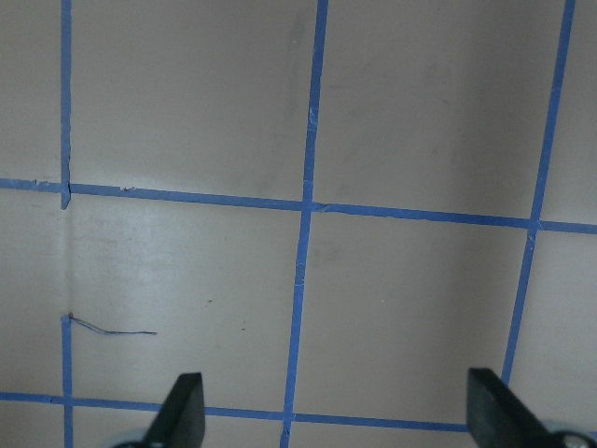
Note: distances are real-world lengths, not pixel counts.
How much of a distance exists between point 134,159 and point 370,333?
30.9cm

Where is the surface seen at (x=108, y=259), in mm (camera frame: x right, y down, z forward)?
(-202, 37, 456)

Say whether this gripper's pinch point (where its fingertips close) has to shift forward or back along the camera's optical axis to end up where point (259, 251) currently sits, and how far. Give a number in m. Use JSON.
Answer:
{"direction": "forward", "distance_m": 0.297}

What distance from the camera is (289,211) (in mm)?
450

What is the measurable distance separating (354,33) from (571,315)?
1.243ft

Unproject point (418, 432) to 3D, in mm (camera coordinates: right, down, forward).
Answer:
(136, 240, 498)

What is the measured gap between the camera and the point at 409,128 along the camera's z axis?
1.430ft

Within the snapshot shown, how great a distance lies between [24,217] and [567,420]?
0.641 metres

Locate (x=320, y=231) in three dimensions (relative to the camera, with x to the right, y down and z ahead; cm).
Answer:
(2.1, 0.7, 45.4)

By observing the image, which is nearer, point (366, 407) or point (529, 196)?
point (529, 196)

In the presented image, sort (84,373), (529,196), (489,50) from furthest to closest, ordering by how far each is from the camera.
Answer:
(84,373) > (529,196) > (489,50)

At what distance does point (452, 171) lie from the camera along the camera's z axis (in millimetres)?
444

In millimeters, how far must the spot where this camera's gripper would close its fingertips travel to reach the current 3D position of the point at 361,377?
348

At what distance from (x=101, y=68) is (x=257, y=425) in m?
0.413

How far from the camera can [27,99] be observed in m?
0.426

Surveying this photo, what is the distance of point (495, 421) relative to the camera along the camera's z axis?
124 millimetres

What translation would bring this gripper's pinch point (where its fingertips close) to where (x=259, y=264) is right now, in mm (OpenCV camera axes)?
(-55, -15, 299)

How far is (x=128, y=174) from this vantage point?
441mm

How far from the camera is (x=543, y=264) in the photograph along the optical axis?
1.520 ft

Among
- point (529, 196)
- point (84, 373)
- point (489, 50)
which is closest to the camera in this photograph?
point (489, 50)

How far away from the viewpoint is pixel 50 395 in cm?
48.4

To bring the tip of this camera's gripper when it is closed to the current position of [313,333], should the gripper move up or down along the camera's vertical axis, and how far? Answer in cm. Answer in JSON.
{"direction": "down", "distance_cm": 6.2}

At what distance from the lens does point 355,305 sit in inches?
18.47

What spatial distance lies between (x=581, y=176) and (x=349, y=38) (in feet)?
0.910

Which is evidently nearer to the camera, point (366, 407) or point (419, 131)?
point (419, 131)

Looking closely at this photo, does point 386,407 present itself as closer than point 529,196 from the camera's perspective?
No

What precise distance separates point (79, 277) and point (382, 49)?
389mm
